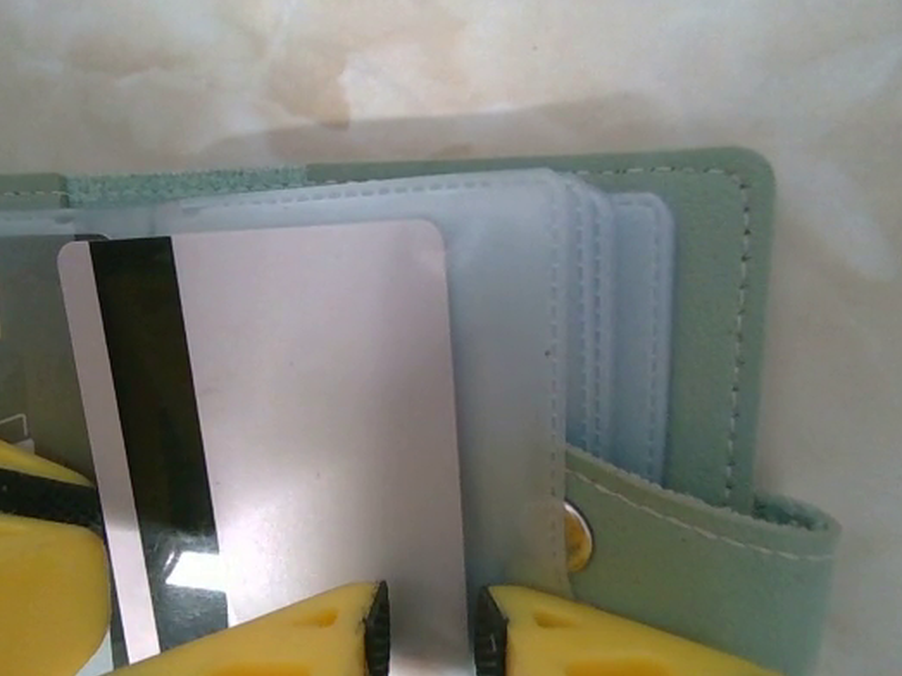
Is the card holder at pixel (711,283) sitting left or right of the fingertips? Right.
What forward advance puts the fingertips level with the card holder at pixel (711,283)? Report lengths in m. 0.008 m.
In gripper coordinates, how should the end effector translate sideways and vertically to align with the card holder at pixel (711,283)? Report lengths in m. 0.032 m to the right and 0.045 m up.
